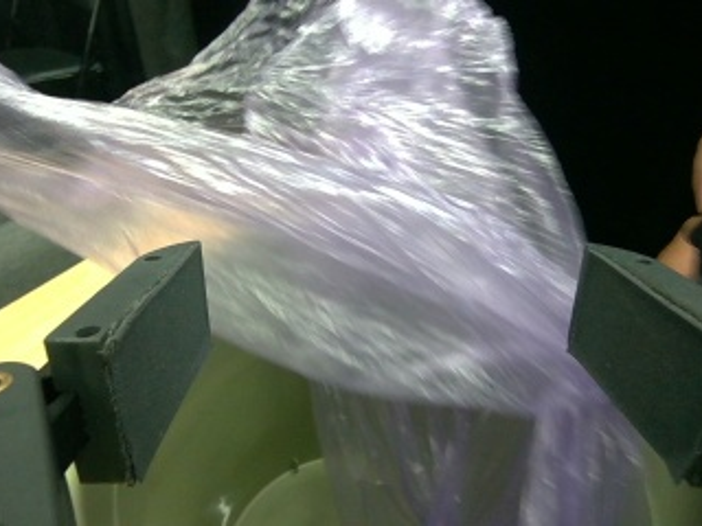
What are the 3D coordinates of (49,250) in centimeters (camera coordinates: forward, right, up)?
(153.8, -98.0, 3.9)

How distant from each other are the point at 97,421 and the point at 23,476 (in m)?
0.02

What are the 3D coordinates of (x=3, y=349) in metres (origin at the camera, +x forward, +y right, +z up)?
(0.411, -0.302, -0.075)

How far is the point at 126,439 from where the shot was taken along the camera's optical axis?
71 millimetres

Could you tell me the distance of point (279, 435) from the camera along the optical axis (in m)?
0.29

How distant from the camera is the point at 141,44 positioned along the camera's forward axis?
1.38m

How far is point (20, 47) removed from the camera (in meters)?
1.89

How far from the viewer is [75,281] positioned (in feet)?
1.60

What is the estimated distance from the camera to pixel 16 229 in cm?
161.4

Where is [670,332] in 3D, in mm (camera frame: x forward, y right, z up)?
(77, 52, -11)

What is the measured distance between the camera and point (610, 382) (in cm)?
9.1

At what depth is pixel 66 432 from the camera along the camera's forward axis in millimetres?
66

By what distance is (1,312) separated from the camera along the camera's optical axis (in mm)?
446
